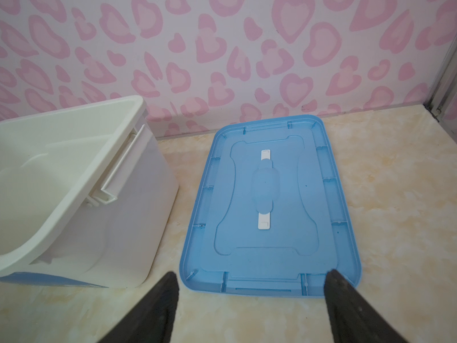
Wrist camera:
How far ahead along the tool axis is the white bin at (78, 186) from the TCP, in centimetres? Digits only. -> 9.5
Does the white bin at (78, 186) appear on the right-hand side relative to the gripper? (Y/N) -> N.
